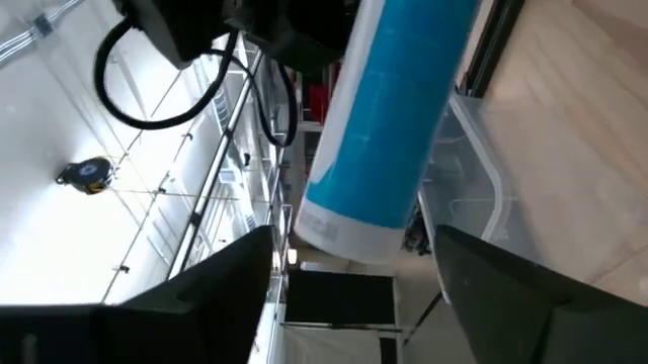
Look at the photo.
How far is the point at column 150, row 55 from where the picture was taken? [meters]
3.729
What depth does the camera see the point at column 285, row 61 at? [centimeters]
19.7
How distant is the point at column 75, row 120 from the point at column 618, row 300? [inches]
141.7
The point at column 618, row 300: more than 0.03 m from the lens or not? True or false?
true
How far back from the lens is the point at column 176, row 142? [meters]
4.197
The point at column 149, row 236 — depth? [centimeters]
378.2
